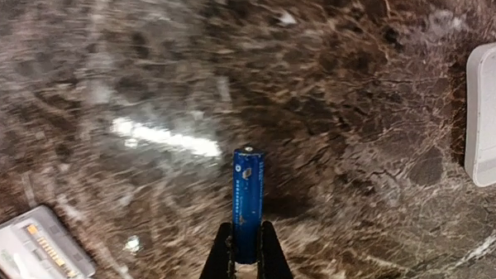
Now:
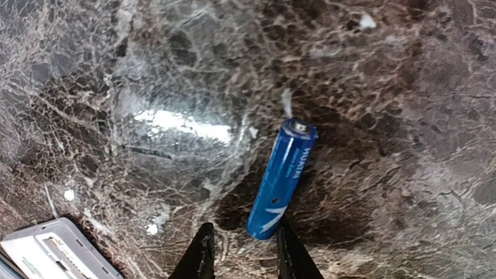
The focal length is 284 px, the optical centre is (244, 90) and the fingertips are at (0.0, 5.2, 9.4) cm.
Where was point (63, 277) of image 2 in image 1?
[38, 268]
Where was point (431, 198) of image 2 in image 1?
[364, 177]
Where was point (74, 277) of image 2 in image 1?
[50, 266]
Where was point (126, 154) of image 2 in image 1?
[95, 139]
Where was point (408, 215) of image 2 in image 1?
[345, 194]
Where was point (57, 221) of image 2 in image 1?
[35, 209]
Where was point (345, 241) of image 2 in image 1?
[288, 218]
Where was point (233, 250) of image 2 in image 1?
[190, 229]
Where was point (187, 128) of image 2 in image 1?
[145, 113]
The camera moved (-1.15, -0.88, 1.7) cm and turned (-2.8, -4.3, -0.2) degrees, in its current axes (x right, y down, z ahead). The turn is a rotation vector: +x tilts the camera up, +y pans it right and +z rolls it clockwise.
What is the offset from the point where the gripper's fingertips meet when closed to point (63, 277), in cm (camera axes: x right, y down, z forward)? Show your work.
Same point in image 1: (38, 268)
Lens distortion: noticeable, but triangulation still works here
With the camera's turn undone = (38, 268) rotated by (2.8, 4.3, 0.2) degrees = (73, 241)
Disparity in y = 241 − 277 = -36 px
Pixels from centre = 241 − 90 = 151 px
Depth = (focal length × move down − pixels from centre × move ahead) ÷ disparity = (284 × (-0.88) − 151 × 1.7) ÷ (-36) = (-249.92 − 256.7) ÷ (-36) = -506.62 ÷ (-36) = 14.1 cm
Right of the camera ≈ -12.8 cm
Down from the camera ≈ 13.2 cm
From the fingertips = (right, down, depth) − fingertips = (-12.8, 13.2, 14.1) − (0.0, 5.2, 9.4) = (-12.8, 8.0, 4.7) cm
If I closed now, would that point be between the fingertips? no
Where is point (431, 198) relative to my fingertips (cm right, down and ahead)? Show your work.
Same point in image 1: (364, 177)
Lens distortion: too large to triangulate
Depth by eye ≈ 7.8 cm
Right of the camera ≈ 6.4 cm
Down from the camera ≈ 3.7 cm
From the fingertips = (right, down, depth) − fingertips = (6.4, 3.7, 7.8) − (0.0, 5.2, 9.4) = (6.4, -1.5, -1.6) cm
If I closed now, would that point be between the fingertips? no
